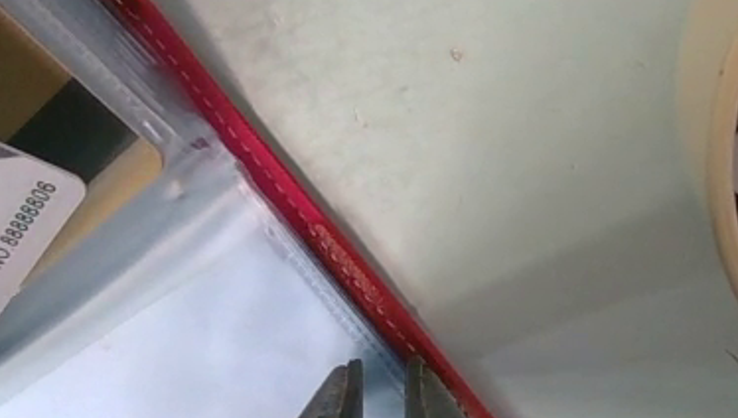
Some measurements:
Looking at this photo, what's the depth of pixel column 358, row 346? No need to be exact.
The camera is 15 centimeters from pixel column 358, row 346.
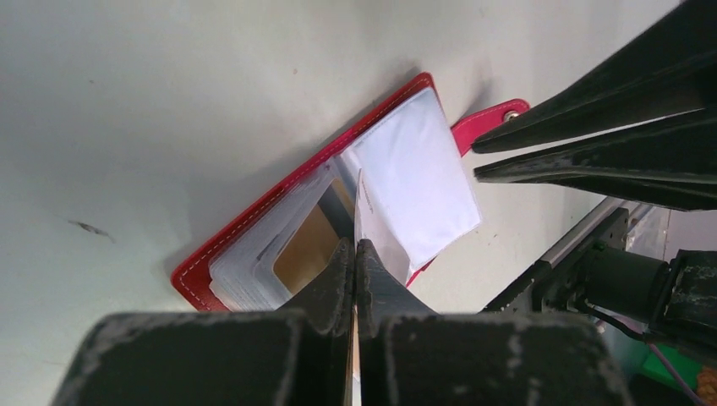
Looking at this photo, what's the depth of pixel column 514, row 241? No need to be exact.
The camera is 29 centimeters from pixel column 514, row 241.
